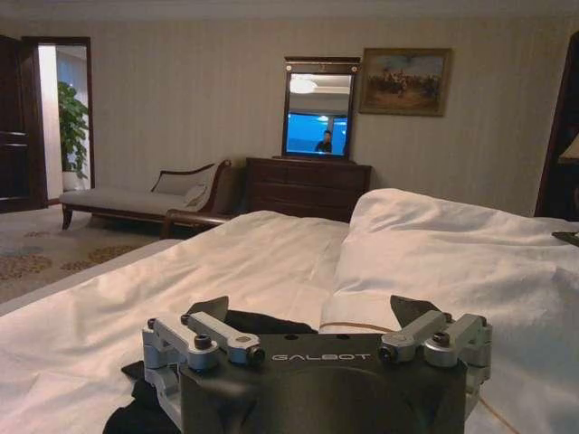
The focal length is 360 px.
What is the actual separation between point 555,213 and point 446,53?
1741mm

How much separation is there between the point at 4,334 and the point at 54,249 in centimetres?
285.8

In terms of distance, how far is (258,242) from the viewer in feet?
4.298

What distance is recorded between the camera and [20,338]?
54.8 cm

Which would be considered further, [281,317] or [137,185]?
[137,185]

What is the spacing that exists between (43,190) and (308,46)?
145.45 inches

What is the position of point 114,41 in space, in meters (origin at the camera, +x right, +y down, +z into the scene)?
(-1.975, -2.007, 3.956)

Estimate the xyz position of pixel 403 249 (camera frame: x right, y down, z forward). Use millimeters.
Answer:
(163, 41, 516)

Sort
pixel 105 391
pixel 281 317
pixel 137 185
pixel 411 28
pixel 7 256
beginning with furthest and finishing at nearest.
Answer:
pixel 137 185, pixel 411 28, pixel 7 256, pixel 281 317, pixel 105 391

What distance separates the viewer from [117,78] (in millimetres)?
4024

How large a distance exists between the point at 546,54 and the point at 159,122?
3.860 metres

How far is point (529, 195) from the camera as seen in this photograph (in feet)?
10.993

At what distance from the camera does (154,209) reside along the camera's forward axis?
133.29 inches

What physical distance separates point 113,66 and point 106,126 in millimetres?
672

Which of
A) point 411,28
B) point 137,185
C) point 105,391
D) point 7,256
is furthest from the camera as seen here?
point 137,185

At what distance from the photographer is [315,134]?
3.644 metres

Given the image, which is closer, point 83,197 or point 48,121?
point 83,197

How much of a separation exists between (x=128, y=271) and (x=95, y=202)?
3086mm

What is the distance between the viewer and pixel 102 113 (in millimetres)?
4128

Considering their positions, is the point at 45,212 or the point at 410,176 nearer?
the point at 410,176

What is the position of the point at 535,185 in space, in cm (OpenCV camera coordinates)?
(228.8, -32.7, 332.7)

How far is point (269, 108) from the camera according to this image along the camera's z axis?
372.7 cm

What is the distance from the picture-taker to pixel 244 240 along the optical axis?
1315 mm
